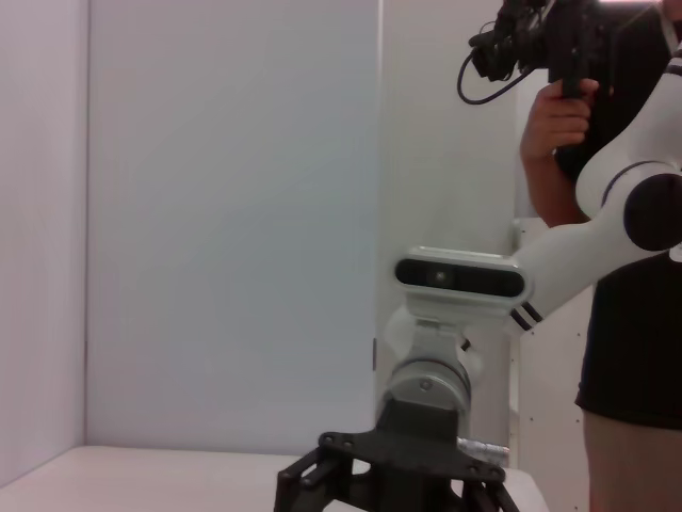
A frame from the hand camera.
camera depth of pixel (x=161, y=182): 838mm
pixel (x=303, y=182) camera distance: 824mm
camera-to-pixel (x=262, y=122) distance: 823mm
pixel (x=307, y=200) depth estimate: 825mm
